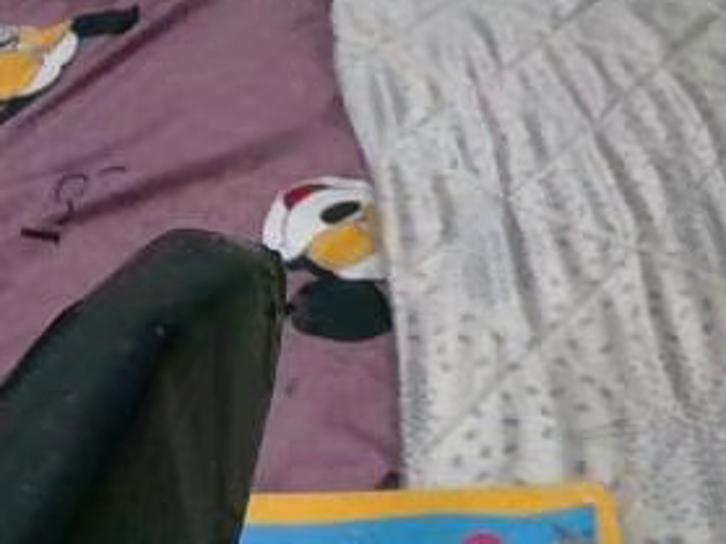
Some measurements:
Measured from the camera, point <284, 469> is 49.9 cm away.
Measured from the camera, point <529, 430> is 52.4 cm away.
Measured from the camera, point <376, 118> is 73.1 cm away.
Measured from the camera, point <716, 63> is 74.1 cm away.
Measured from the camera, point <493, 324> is 57.9 cm away.
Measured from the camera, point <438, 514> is 46.7 cm away.
